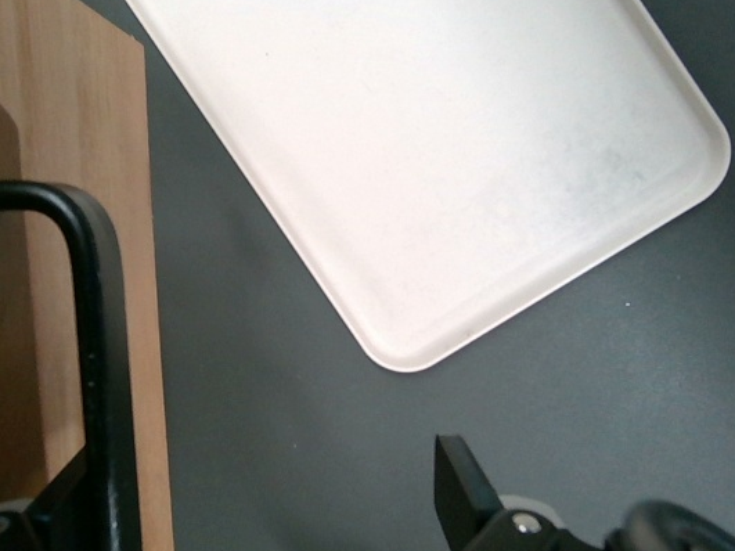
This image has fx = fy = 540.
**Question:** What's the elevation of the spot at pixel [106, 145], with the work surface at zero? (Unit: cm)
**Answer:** Approx. 18.8 cm

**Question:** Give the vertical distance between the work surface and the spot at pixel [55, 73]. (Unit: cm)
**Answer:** Approx. 21.7 cm

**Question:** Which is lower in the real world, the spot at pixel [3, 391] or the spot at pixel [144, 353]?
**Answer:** The spot at pixel [144, 353]

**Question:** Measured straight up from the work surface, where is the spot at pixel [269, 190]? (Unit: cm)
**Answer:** Approx. 0.0 cm

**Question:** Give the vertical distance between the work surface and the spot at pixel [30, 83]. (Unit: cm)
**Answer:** Approx. 23.1 cm

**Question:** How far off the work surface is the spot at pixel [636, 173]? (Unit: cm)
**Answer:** Approx. 0.0 cm

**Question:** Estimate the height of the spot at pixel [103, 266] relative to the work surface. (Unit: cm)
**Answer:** Approx. 27.2 cm

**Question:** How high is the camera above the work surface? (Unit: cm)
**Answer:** Approx. 38.1 cm

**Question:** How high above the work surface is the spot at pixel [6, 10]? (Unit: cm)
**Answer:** Approx. 23.7 cm

